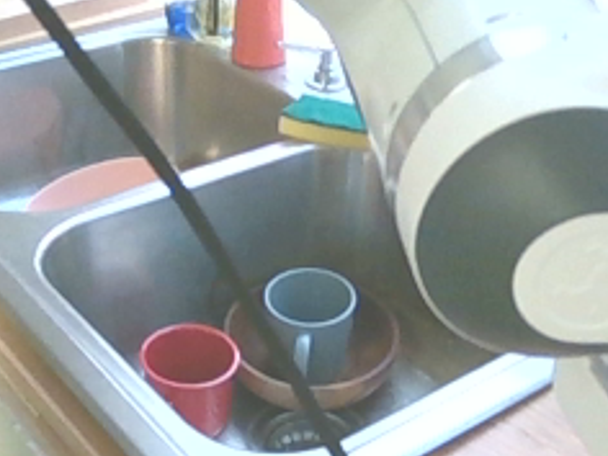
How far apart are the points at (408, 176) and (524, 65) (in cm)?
4.8
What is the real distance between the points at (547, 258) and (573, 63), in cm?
5.8
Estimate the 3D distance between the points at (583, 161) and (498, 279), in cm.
4.1
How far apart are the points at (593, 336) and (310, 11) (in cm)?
16.0
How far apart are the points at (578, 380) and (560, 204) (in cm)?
22.3
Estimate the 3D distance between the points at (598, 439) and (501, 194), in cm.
22.2
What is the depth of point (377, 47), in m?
0.374
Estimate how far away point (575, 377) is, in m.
0.485
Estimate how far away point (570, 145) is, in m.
0.278
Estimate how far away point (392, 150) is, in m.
0.344
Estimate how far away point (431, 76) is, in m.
0.331
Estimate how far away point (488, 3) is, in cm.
34.2
